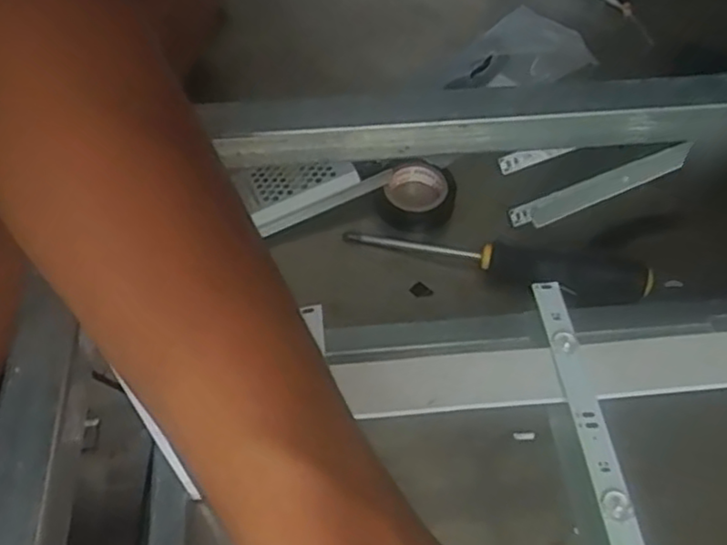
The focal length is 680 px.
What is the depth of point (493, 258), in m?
0.456
